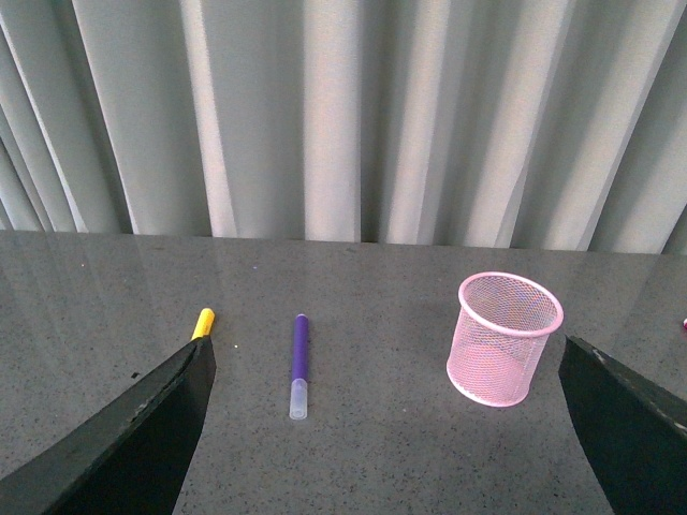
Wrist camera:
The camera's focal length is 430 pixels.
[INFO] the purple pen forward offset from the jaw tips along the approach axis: 23.6 cm
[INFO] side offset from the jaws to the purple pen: 5.2 cm left
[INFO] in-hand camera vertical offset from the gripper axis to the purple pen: 23.2 cm down
